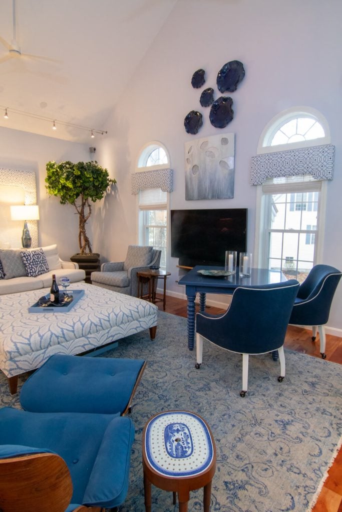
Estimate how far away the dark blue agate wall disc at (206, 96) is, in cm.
423.4
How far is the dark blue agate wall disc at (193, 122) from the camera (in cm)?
444.5
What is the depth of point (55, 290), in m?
2.867
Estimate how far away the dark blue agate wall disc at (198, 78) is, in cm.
430.9
